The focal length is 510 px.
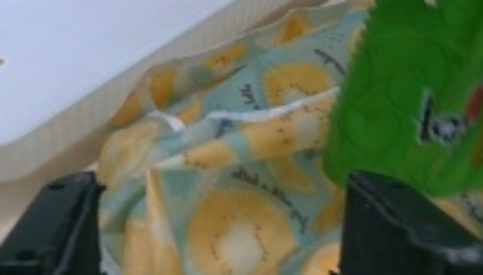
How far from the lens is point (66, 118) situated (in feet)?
0.717

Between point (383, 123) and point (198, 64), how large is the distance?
0.480 feet

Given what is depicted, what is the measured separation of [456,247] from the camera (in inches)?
2.84

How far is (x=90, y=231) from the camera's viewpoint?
3.46 inches

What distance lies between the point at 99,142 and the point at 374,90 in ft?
0.494

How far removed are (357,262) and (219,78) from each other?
0.196 metres

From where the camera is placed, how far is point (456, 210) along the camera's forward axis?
27.8 centimetres

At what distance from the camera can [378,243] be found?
8.5cm

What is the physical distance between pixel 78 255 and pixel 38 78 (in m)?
0.206

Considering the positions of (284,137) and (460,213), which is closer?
(284,137)

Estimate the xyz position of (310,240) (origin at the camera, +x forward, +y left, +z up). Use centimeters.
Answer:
(22.3, -2.9, -4.5)

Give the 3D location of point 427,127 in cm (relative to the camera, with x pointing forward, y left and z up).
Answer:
(14.4, -5.0, 0.2)

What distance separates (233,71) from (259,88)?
28mm

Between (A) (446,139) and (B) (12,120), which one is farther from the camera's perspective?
(B) (12,120)

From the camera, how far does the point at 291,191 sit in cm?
21.7

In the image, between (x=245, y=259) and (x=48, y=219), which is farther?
(x=245, y=259)

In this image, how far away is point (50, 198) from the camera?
0.288 feet

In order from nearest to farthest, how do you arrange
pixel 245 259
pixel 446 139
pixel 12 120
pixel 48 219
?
pixel 48 219 → pixel 446 139 → pixel 245 259 → pixel 12 120

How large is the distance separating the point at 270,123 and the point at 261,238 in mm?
46

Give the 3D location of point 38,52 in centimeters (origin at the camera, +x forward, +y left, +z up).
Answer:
(27.3, 11.2, 4.7)

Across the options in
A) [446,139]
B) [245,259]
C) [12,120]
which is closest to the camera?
[446,139]

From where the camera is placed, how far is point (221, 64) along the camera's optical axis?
282 mm

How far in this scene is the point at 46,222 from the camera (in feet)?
0.260
